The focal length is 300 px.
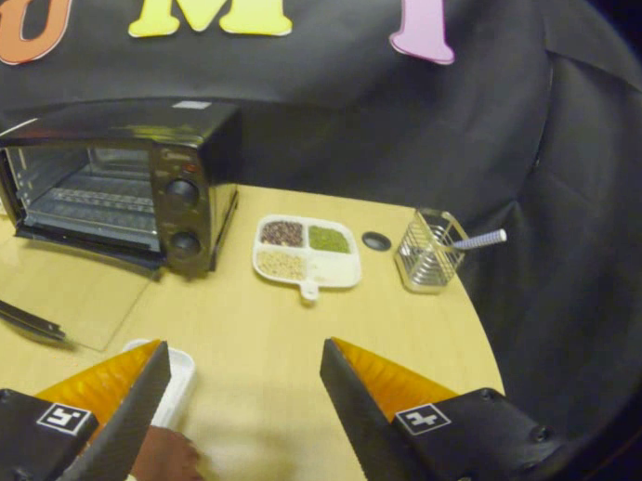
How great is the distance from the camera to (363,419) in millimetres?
90

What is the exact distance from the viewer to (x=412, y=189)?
2.452 feet

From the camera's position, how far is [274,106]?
57.4 centimetres

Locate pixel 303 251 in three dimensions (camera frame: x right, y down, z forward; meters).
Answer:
(-0.026, 0.018, 0.442)

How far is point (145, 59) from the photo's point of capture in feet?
1.472

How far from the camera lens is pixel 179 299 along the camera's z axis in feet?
1.098

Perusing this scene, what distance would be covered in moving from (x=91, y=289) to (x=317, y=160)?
54.9 cm

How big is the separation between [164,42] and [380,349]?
75.2cm

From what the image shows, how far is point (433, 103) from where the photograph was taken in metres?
0.607

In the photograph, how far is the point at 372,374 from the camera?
11.4 cm

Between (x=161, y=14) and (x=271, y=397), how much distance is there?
31.55 inches

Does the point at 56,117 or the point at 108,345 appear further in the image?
the point at 56,117

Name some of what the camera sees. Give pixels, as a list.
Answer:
- white plate (176, 383)

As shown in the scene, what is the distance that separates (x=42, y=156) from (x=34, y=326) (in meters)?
0.333

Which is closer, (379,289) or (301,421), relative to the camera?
(301,421)

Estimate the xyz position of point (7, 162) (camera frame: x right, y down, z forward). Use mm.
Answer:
(-435, -128, 230)

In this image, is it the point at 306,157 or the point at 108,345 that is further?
the point at 306,157

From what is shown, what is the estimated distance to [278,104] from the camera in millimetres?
573
